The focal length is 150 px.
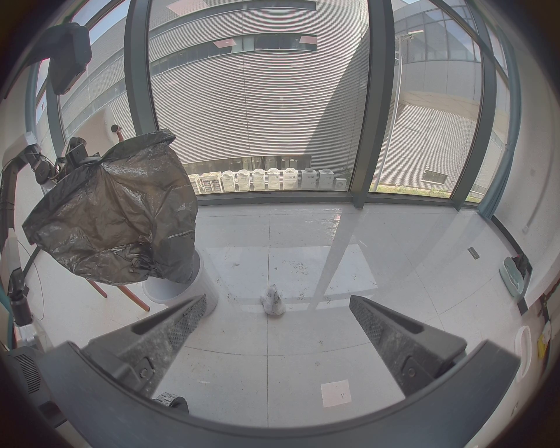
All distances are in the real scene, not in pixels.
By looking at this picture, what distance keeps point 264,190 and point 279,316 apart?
87.7cm

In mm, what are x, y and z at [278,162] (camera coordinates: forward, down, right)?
(1006, -442, -11)

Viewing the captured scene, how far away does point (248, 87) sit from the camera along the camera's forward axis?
2.274 feet

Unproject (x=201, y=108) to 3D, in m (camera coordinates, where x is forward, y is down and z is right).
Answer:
(0.747, -0.747, -0.510)

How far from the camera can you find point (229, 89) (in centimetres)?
69.0

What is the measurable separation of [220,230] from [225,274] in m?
0.32

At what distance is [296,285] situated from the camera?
62.9 cm

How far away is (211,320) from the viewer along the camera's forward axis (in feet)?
1.66

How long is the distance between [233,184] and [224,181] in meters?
0.08

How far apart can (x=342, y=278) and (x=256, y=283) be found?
39.5 centimetres

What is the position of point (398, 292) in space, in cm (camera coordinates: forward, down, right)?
(55.5, 31.5, 55.1)

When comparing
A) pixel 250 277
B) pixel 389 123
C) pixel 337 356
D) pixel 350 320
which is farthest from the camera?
pixel 389 123

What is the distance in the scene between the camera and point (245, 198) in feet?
3.55

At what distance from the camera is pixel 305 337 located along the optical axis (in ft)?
1.53

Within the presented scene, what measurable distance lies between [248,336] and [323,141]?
3.751 feet

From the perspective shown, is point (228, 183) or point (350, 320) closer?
point (350, 320)

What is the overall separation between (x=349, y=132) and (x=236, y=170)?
830 mm

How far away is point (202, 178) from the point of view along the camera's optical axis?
1055mm

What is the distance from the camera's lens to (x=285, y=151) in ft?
3.15

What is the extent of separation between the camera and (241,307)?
55.3cm

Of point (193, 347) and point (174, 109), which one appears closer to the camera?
point (193, 347)

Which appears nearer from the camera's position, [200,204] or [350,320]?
[350,320]

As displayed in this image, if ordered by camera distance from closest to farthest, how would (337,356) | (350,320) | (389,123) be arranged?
(337,356), (350,320), (389,123)
